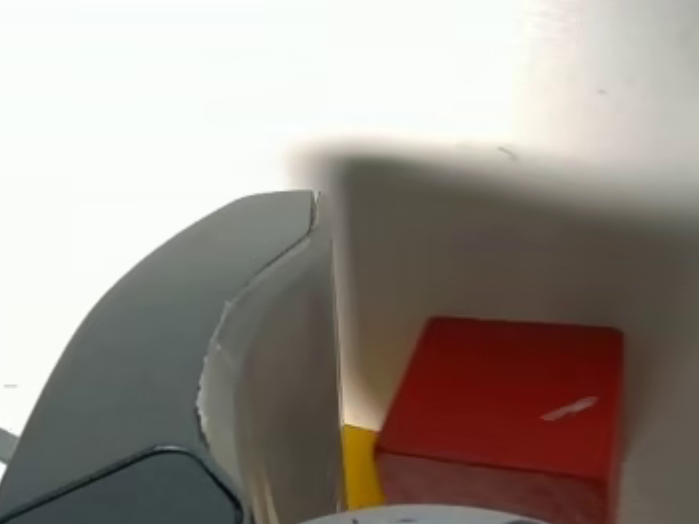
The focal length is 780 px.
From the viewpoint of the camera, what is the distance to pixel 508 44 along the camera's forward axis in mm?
132

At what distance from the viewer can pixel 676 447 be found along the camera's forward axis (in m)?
0.166

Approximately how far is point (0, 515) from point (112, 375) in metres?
0.018

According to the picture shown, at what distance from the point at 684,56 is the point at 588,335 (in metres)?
0.056

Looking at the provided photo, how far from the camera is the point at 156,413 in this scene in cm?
7.7

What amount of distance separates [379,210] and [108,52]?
0.213 ft

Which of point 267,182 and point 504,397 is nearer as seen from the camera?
point 504,397

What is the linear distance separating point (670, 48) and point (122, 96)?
0.352 feet

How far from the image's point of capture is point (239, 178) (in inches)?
6.55

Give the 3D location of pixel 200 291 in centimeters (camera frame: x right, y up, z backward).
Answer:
(-1.8, -0.4, -9.2)

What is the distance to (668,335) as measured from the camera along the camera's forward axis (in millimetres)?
152

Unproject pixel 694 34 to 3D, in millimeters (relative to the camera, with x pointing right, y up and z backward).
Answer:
(53, 35, -122)

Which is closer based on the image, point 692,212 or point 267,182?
point 692,212

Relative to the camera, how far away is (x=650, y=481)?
174mm

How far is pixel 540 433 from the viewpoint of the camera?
136 mm

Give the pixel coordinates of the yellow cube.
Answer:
(357,465)

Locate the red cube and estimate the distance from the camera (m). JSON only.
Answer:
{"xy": [502, 409], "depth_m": 0.142}

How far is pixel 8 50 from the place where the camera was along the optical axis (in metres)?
0.168

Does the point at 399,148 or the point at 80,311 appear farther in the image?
the point at 80,311
